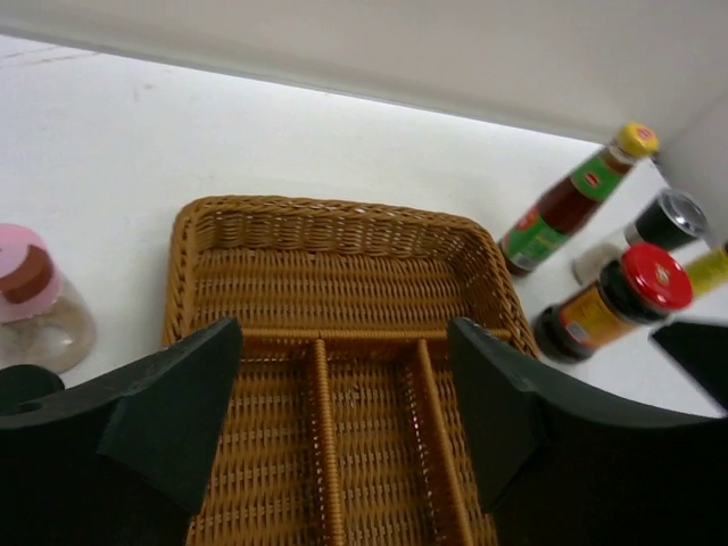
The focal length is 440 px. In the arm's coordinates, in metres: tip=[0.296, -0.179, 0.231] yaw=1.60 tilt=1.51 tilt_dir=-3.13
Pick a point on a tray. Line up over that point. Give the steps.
Tray: at (324, 443)
Where the gripper would land: (253, 467)
Error right in the image: about 0.038 m
Error up in the image: about 0.008 m
Image right, in the arm's axes = (cos(yaw), sin(yaw)) = (cos(1.60), sin(1.60)) = (-0.029, 1.000)
Image up, in the arm's axes = (-sin(yaw), cos(yaw)) = (-1.000, -0.029)
Move = error right * image right + error up * image up = 0.038 * (-0.029, 1.000) + 0.008 * (-1.000, -0.029) = (-0.009, 0.038) m
New position = tip + move = (0.296, -0.179) + (-0.009, 0.038) = (0.287, -0.141) m
Length of the move = sqrt((-0.009)^2 + 0.038^2) = 0.039 m
Lined up already (within 0.02 m)? 0.039 >= 0.02, so no
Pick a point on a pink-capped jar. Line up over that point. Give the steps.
Pink-capped jar: at (47, 323)
Where the gripper would land: (253, 467)
Error right in the image: about -0.143 m
Error up in the image: about 0.062 m
Image right, in the arm's axes = (cos(yaw), sin(yaw)) = (cos(1.60), sin(1.60)) = (-0.029, 1.000)
Image up, in the arm's axes = (-sin(yaw), cos(yaw)) = (-1.000, -0.029)
Move = error right * image right + error up * image up = -0.143 * (-0.029, 1.000) + 0.062 * (-1.000, -0.029) = (-0.058, -0.145) m
New position = tip + move = (0.296, -0.179) + (-0.058, -0.145) = (0.238, -0.324) m
Length of the move = sqrt((-0.058)^2 + (-0.145)^2) = 0.156 m
Lined up already (within 0.02 m)? 0.156 >= 0.02, so no
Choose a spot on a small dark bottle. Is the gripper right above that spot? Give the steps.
Small dark bottle: at (640, 287)
Where the gripper would land: (253, 467)
Error right in the image: about 0.273 m
Error up in the image: about 0.128 m
Image right, in the arm's axes = (cos(yaw), sin(yaw)) = (cos(1.60), sin(1.60)) = (-0.029, 1.000)
Image up, in the arm's axes = (-sin(yaw), cos(yaw)) = (-1.000, -0.029)
Move = error right * image right + error up * image up = 0.273 * (-0.029, 1.000) + 0.128 * (-1.000, -0.029) = (-0.136, 0.269) m
New position = tip + move = (0.296, -0.179) + (-0.136, 0.269) = (0.160, 0.090) m
Length of the move = sqrt((-0.136)^2 + 0.269^2) = 0.301 m
Lined up (within 0.02 m)? 0.301 >= 0.02, so no
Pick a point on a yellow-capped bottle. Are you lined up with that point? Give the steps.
Yellow-capped bottle: at (562, 211)
Where the gripper would land: (253, 467)
Error right in the image: about 0.250 m
Error up in the image: about 0.230 m
Image right, in the arm's axes = (cos(yaw), sin(yaw)) = (cos(1.60), sin(1.60)) = (-0.029, 1.000)
Image up, in the arm's axes = (-sin(yaw), cos(yaw)) = (-1.000, -0.029)
Move = error right * image right + error up * image up = 0.250 * (-0.029, 1.000) + 0.230 * (-1.000, -0.029) = (-0.237, 0.243) m
New position = tip + move = (0.296, -0.179) + (-0.237, 0.243) = (0.059, 0.064) m
Length of the move = sqrt((-0.237)^2 + 0.243^2) = 0.339 m
Lined up (within 0.02 m)? 0.339 >= 0.02, so no
